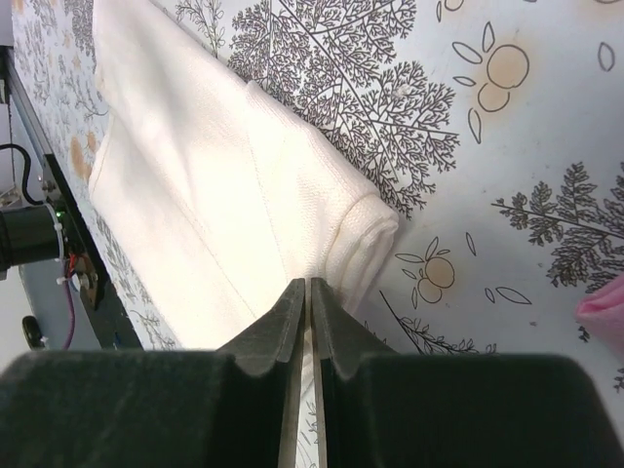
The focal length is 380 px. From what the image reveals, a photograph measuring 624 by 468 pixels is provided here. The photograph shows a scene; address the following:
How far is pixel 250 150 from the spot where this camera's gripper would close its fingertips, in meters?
0.064

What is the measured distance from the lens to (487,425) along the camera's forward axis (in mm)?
31

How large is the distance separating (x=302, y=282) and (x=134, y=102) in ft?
0.543

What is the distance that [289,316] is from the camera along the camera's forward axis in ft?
0.334

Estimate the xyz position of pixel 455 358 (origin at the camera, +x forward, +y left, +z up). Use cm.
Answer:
(3.4, -1.3, -1.1)

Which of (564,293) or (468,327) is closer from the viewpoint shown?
(564,293)

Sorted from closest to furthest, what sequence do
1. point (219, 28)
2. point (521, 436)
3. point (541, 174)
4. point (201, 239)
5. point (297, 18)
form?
point (521, 436) → point (541, 174) → point (297, 18) → point (219, 28) → point (201, 239)

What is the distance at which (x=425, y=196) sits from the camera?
0.391ft

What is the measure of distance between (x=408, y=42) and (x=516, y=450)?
0.114 metres

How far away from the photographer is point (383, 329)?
14.0 centimetres

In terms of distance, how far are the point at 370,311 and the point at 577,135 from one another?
8.5 cm

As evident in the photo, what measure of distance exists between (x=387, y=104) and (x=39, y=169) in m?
0.562

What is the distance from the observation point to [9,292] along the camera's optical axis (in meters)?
0.828

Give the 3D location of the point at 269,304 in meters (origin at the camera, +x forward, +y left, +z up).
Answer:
(0.172, 0.019, -0.030)

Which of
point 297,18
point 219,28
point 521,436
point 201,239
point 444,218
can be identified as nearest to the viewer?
point 521,436

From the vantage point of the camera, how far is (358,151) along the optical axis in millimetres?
134

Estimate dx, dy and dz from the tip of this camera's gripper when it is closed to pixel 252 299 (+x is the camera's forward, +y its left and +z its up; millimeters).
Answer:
(33, 27, -10)

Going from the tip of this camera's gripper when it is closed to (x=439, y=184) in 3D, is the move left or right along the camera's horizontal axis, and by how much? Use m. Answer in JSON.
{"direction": "right", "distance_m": 0.040}

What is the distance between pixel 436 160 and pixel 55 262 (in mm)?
607

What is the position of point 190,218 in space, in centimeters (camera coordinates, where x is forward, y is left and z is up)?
(21.4, 6.8, 1.1)

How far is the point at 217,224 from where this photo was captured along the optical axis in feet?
0.620

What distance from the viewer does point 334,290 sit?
0.144 meters

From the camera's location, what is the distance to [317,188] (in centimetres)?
14.2

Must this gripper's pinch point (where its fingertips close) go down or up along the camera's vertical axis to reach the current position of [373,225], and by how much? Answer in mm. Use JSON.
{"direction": "up", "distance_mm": 23}

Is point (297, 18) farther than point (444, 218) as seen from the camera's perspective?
Yes

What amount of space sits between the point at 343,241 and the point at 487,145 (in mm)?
56
